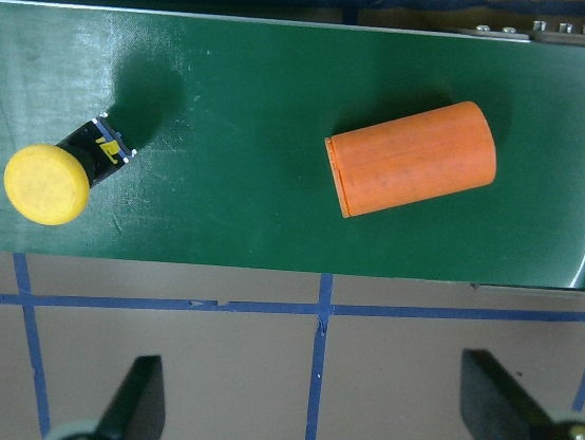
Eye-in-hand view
Prompt: If the image were rotated 90 degrees clockwise, would the orange cylinder near (433, 153) be below or above the yellow button near (45, 180)?
Response: Below.

Prompt: If the image were flipped top-to-bottom, would the orange cylinder near (433, 153) lie to the left or right of the yellow button near (45, 180)?
Response: Right.

